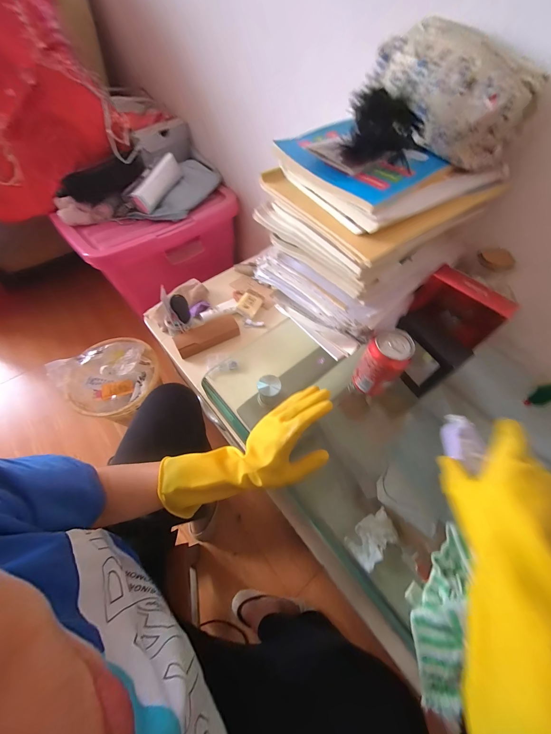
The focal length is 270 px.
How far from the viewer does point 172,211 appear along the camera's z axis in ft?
2.717

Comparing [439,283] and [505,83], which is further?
[439,283]

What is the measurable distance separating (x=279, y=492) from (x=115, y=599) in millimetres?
487

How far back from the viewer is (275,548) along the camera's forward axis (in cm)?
75.3

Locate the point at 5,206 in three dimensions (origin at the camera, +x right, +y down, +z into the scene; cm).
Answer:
(-83.3, -49.7, 83.3)

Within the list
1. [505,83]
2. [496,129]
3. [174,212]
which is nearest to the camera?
[505,83]

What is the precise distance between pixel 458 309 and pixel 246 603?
0.773 m

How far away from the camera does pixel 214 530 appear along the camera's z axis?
769 mm

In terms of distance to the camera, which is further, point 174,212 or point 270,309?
point 174,212

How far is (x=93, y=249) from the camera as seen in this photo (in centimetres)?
73.8

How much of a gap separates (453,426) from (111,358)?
869 millimetres

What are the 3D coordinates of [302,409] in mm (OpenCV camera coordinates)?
(38, 60, 375)

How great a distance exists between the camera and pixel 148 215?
2.692 ft

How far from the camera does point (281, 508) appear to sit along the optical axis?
711mm

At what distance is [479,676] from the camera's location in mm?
203

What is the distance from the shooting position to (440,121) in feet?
1.087

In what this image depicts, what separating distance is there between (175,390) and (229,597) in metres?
0.553

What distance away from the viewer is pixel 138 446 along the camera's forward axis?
54.3cm

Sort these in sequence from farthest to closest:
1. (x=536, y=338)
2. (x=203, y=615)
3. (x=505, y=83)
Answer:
(x=203, y=615)
(x=536, y=338)
(x=505, y=83)

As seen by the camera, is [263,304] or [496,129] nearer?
[496,129]

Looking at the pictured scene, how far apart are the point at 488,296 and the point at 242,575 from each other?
0.832m

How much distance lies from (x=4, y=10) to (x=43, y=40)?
0.153m

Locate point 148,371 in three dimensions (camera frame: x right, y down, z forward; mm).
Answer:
(-397, 13, 845)
